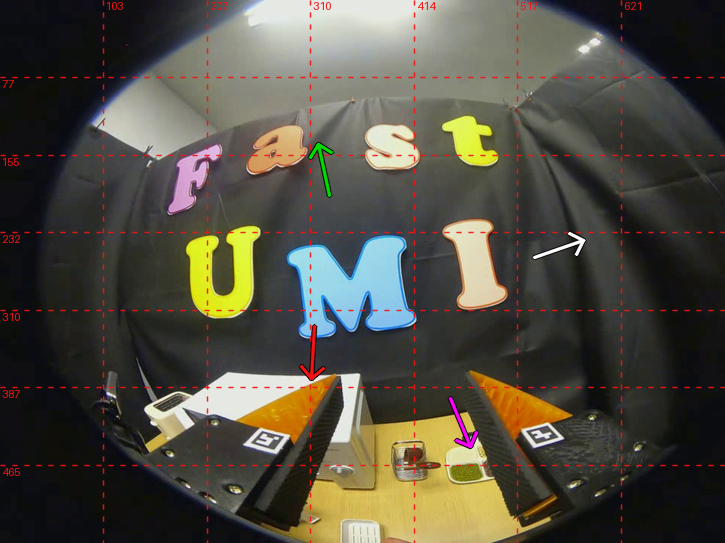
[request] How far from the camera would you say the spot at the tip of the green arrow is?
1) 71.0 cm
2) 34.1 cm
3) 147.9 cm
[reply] 1) 71.0 cm
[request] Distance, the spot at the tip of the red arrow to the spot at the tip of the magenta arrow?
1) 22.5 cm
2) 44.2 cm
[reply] 2) 44.2 cm
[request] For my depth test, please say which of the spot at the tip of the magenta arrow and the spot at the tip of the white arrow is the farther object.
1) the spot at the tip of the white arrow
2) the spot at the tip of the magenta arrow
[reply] 1) the spot at the tip of the white arrow
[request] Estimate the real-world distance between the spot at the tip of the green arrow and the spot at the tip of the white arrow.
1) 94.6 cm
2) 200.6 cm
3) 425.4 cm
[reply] 1) 94.6 cm
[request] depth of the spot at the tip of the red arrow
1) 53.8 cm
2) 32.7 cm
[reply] 1) 53.8 cm
